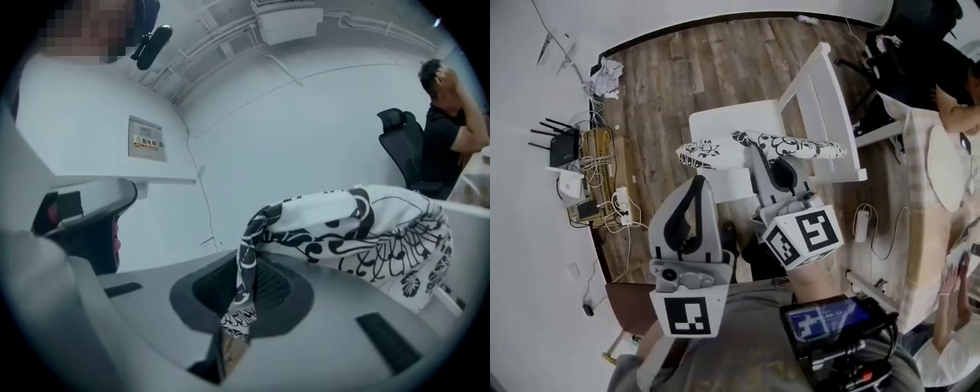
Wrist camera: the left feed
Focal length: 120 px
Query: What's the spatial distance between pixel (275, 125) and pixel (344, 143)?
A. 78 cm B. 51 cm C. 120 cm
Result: A.
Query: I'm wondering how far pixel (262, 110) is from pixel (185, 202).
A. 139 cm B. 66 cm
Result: A.
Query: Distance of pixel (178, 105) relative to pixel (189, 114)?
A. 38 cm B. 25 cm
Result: A.
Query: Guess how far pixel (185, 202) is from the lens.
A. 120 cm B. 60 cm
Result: A.
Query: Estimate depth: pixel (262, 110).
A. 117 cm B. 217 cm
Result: A.
